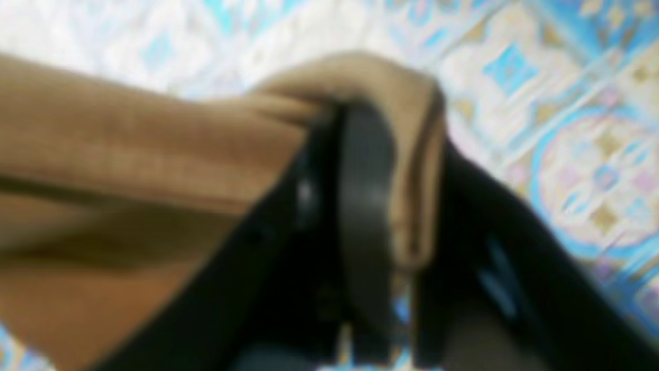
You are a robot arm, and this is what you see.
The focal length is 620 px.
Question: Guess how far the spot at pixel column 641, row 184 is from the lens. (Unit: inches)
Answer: 13.4 inches

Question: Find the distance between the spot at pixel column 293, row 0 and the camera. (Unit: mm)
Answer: 441 millimeters

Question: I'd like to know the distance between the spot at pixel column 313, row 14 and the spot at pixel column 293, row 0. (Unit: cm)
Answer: 2.0 centimeters

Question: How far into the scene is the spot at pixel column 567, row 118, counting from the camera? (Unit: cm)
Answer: 36.5 centimeters

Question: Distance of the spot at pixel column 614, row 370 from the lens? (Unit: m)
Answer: 0.060 meters

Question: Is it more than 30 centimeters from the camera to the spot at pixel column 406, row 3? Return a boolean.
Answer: true

